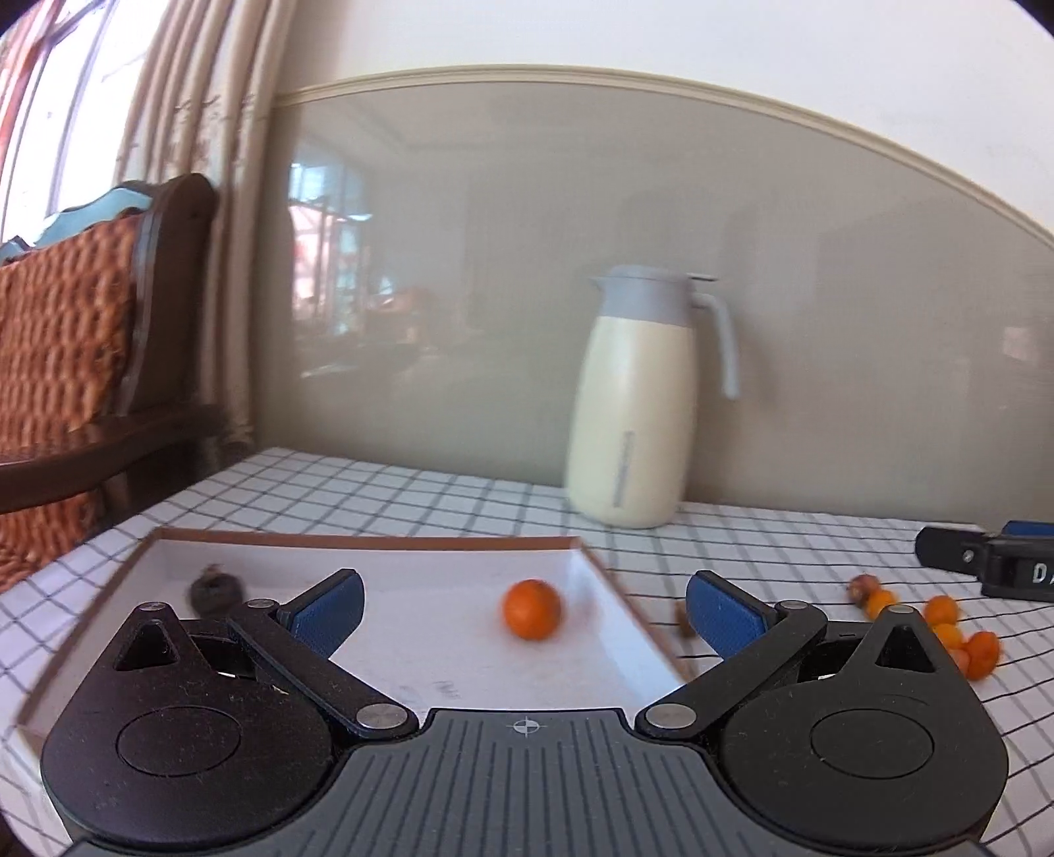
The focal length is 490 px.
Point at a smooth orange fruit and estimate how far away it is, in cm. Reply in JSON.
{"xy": [532, 608], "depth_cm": 30.7}
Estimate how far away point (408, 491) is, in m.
0.562
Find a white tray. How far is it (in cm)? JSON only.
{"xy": [433, 644], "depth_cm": 30.1}
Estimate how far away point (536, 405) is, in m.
0.645
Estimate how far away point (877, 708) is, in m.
0.052
